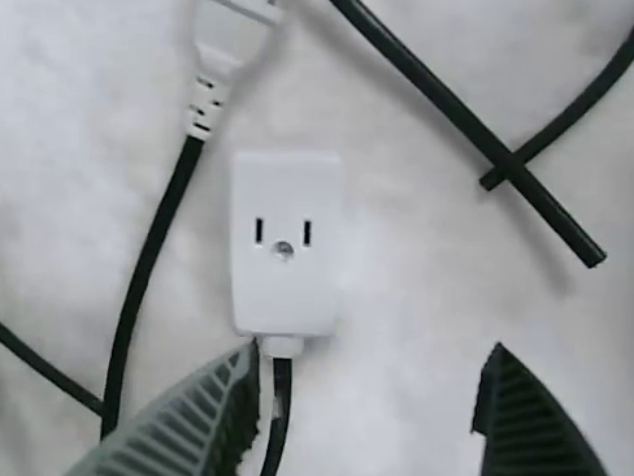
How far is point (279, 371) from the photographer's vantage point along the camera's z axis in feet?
0.57

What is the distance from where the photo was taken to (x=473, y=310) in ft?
0.55

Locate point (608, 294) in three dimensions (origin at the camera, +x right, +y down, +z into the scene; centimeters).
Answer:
(8.0, 1.6, 16.5)

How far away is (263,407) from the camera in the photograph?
0.595 feet

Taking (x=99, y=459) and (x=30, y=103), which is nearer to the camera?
(x=99, y=459)

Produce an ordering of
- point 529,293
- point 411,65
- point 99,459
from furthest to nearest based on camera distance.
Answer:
1. point 529,293
2. point 411,65
3. point 99,459

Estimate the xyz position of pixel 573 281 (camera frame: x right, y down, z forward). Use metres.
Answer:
(0.071, 0.012, 0.165)

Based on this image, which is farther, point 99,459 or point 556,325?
point 556,325

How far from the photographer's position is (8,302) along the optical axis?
0.18 metres

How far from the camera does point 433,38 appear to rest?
153 millimetres

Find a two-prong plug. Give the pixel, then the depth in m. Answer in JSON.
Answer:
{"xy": [226, 25], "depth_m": 0.144}

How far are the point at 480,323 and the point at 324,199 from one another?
58mm

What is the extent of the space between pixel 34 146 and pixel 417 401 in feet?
0.44

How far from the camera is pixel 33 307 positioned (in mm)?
179

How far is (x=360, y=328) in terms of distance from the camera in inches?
6.80

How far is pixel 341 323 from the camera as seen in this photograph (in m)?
0.17

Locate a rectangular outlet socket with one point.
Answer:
(285, 221)

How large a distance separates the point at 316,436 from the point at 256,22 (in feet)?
0.40

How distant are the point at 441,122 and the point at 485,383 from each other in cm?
7.3
